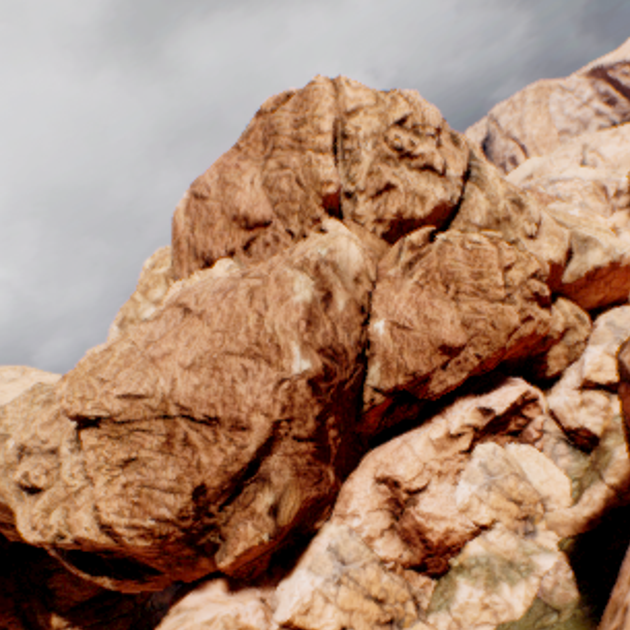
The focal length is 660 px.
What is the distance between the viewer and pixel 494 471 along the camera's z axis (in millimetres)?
41153

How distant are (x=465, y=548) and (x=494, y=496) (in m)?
3.77

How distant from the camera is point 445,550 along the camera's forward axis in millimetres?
38559

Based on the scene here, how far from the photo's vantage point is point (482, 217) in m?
47.3

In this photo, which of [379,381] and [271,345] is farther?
[379,381]

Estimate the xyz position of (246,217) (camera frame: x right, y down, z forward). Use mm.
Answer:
(-4539, -6300, 48055)

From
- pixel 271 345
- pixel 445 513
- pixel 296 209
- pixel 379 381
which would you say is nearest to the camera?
pixel 271 345

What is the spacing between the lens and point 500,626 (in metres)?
35.2

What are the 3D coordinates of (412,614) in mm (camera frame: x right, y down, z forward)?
(5899, 18030, 37072)

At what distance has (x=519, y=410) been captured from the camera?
44.8m

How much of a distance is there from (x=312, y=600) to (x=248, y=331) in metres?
15.4

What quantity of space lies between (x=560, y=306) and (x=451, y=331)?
1112 cm

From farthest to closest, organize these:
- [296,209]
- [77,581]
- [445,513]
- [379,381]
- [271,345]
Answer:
[77,581] → [296,209] → [379,381] → [445,513] → [271,345]

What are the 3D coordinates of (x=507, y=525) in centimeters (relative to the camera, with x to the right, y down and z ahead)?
(1229, 1338, 3977)

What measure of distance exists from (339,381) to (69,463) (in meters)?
16.0

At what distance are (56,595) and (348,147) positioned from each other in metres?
51.0

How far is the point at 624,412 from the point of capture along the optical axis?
26398 millimetres

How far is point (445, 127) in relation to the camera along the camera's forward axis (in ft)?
166

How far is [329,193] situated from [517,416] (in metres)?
19.7

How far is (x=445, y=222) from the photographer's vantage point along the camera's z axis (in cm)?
4776

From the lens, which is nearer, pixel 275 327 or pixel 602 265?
pixel 275 327

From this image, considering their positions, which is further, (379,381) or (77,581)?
(77,581)

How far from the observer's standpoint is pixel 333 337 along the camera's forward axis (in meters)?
39.0
